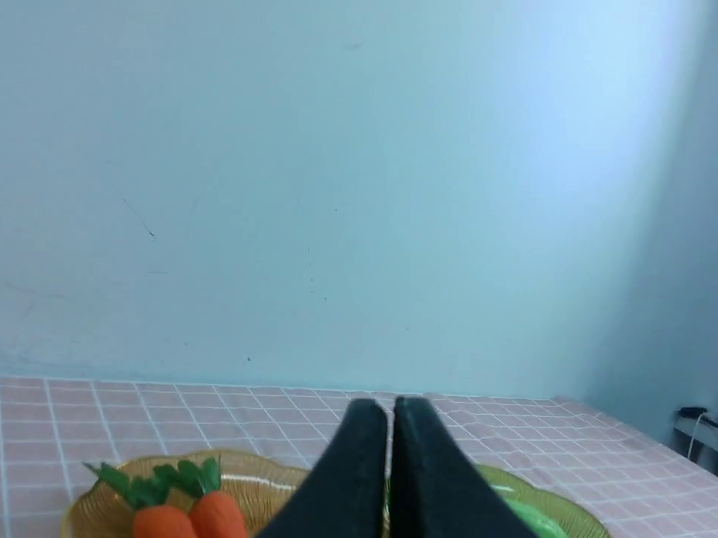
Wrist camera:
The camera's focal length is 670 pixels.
Question: is the camera less than 80 inches away from pixel x=264, y=286
A) No
B) Yes
Answer: B)

Question: distance from pixel x=479, y=193 to pixel x=549, y=288?
A) 10 inches
B) 36 inches
C) 69 inches
D) 19 inches
Answer: A)

Question: Does the camera see pixel x=39, y=353 from a shorter distance than pixel x=479, y=193?
A) No
B) Yes
Answer: B)

Question: Could you work out the distance between pixel x=624, y=402 and pixel x=264, y=286?
A) 198 inches
B) 32 inches
C) 108 inches
D) 59 inches
Answer: B)

Question: I'd like to know the distance between pixel x=514, y=287 and pixel x=526, y=477.
A) 5 inches
B) 3 inches
C) 8 inches
D) 13 inches
Answer: D)

Question: Please identify which of pixel x=624, y=402 and pixel x=514, y=287 is nearest the camera.
A) pixel x=624, y=402
B) pixel x=514, y=287
Answer: B)

Question: Looking at this photo, would you say pixel x=549, y=288 is nearer to the camera than pixel x=526, y=477?
A) Yes
B) No
Answer: B)

